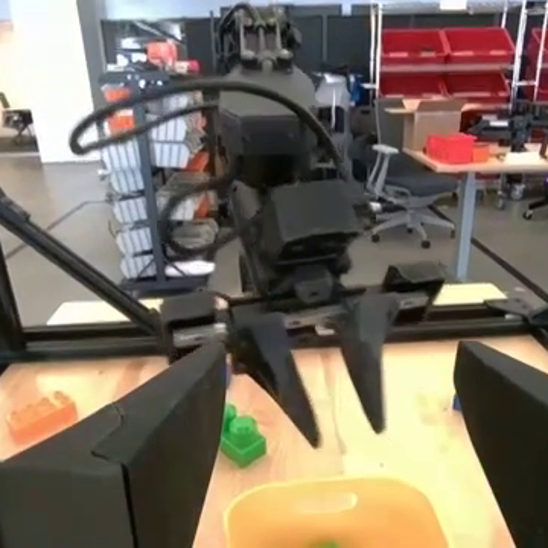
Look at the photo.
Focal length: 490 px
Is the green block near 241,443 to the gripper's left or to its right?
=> left
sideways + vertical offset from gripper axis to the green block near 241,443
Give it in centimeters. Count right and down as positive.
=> [-6.0, 25.8]
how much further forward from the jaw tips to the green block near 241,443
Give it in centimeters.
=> 28.5
